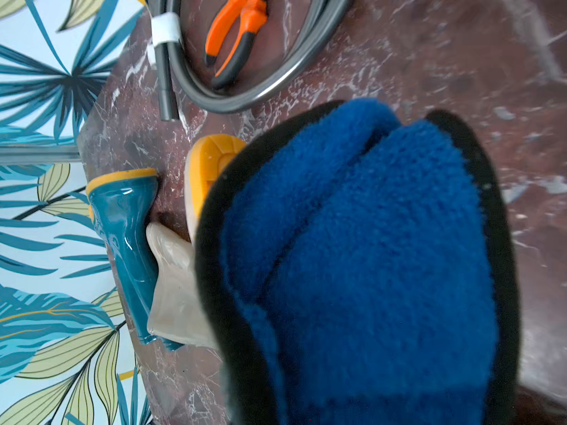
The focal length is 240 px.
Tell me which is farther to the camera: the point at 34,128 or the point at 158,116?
the point at 34,128

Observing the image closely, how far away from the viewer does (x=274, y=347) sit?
0.219ft

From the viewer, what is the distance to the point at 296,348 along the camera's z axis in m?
0.069

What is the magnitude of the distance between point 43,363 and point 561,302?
85.8cm

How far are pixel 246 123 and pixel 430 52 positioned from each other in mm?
170

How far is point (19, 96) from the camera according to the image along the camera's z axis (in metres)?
0.418

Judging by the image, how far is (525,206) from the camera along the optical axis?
142 mm

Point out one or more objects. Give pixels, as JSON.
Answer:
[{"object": "cloth", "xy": [351, 258]}]

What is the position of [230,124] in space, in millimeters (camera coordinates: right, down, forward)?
(-61, -94, 271)

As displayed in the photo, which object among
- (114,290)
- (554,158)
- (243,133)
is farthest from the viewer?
(114,290)

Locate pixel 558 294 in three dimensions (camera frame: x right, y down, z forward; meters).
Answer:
(0.160, 0.045, 0.141)

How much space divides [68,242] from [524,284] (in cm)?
84.8

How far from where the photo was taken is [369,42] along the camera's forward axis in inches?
6.82

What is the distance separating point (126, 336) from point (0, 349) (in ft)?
0.780

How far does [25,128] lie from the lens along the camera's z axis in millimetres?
504

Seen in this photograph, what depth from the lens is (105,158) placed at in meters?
0.508

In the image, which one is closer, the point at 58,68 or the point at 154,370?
the point at 58,68

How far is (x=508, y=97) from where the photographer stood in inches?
5.41
